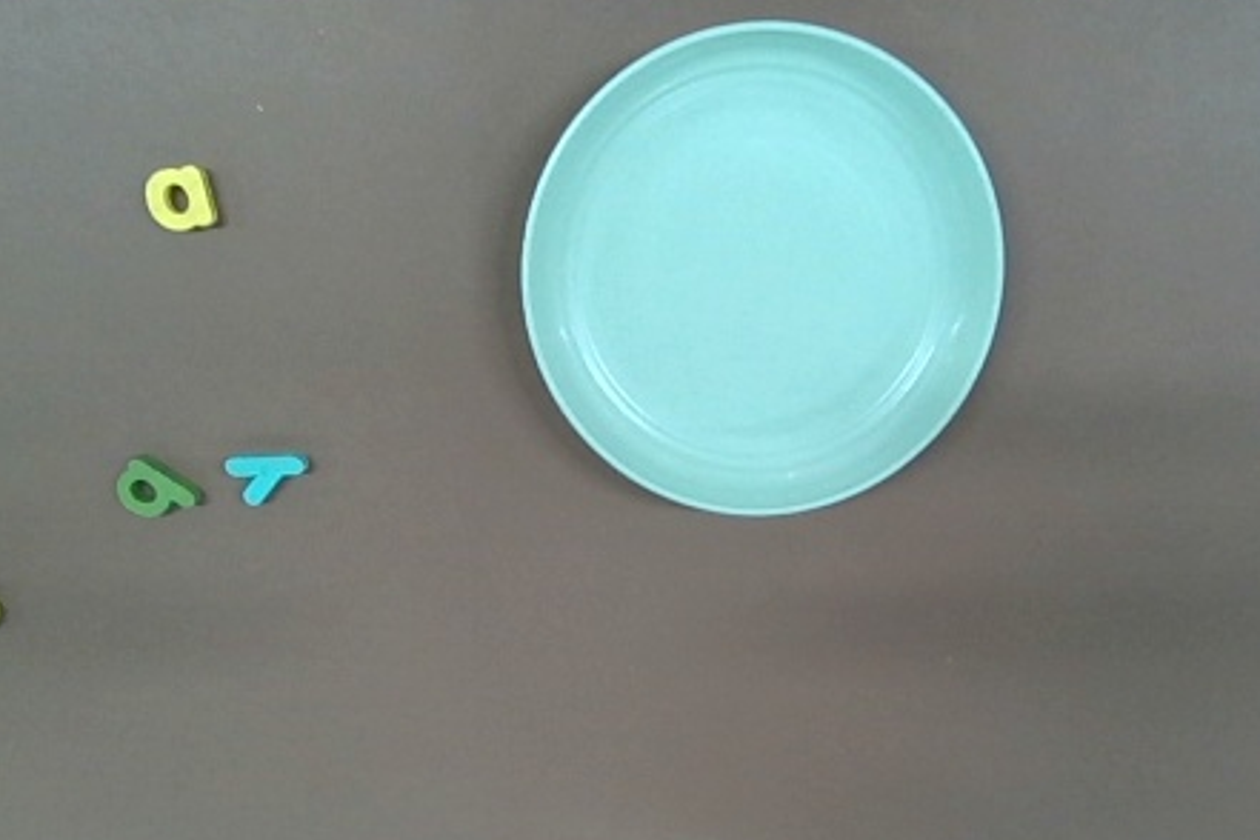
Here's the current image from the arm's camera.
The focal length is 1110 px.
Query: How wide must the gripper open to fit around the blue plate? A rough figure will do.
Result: 196mm
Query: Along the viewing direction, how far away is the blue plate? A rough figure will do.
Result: 469mm
